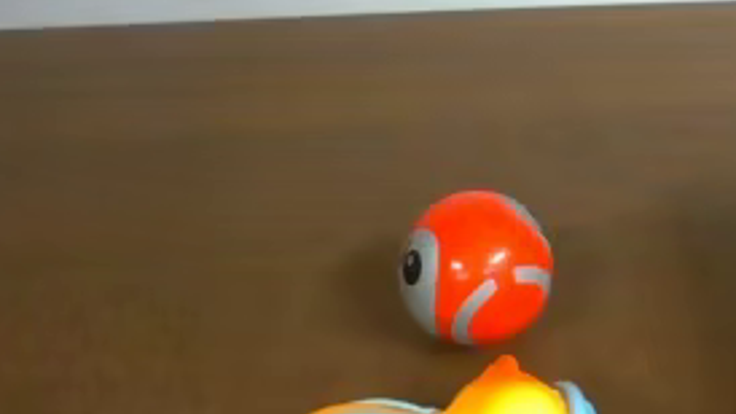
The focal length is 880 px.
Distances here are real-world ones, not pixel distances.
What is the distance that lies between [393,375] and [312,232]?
0.104m

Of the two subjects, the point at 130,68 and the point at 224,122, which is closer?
the point at 224,122

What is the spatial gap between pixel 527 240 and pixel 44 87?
37.3cm

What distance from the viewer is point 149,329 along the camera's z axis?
14.90 inches

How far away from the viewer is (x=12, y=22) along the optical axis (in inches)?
26.09

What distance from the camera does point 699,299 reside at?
34.5cm

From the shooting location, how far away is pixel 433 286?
0.311 metres

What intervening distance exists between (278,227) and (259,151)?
7.2 centimetres

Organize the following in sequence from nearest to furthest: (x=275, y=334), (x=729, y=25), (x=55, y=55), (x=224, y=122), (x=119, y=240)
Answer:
(x=275, y=334) < (x=119, y=240) < (x=224, y=122) < (x=729, y=25) < (x=55, y=55)

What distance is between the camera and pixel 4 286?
41.6cm

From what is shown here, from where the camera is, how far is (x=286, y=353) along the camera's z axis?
35.5 cm

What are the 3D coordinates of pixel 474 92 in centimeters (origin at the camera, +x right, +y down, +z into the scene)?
(6.3, -6.7, 51.6)

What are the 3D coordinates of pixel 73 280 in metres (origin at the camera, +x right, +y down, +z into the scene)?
(-0.124, 0.033, 0.413)

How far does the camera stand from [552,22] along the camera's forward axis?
23.18 inches

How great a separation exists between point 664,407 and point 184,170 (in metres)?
0.281

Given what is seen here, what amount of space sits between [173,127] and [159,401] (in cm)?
21.2

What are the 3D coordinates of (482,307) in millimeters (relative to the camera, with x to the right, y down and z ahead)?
(41, 36, 310)

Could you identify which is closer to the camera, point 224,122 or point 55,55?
point 224,122

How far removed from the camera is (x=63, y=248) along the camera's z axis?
434 millimetres

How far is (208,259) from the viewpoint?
0.414 m

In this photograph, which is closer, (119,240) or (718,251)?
(718,251)

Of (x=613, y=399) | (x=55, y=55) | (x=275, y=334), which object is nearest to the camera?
(x=613, y=399)

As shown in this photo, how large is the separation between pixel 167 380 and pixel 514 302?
137 millimetres
